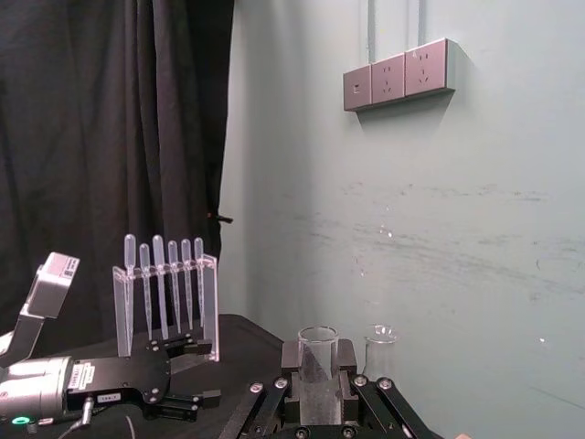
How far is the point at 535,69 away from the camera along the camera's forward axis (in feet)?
1.848

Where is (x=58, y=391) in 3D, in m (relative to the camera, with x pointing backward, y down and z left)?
(-0.340, 0.159, 0.227)

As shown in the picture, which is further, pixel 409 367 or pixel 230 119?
pixel 230 119

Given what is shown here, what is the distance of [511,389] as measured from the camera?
0.633 m

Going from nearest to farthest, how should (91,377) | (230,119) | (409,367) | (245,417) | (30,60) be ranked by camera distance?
(245,417) < (91,377) < (409,367) < (30,60) < (230,119)

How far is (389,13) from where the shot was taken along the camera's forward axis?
76.8cm

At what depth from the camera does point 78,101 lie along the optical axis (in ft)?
3.420

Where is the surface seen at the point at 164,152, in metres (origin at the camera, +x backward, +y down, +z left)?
(-0.931, -0.189, 0.340)

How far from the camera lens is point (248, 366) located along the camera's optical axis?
63.1 cm

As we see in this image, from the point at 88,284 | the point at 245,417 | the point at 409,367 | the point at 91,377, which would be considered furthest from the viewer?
the point at 88,284

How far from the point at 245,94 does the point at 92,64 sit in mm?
478

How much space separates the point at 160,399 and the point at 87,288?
36.12 inches

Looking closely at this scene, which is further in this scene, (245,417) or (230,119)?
(230,119)

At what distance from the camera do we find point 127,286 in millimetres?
543

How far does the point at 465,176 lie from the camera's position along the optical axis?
66.7 cm

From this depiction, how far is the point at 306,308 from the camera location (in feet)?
3.622

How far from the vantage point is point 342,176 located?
927mm

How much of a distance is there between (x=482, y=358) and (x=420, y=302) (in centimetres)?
15.4

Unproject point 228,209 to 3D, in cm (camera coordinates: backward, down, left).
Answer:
(-146.1, -6.2, 27.2)

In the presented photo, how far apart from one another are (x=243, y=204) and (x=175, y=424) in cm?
95.1

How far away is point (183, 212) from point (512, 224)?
748 millimetres

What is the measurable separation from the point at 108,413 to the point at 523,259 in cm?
68.6

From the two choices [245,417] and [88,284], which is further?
[88,284]
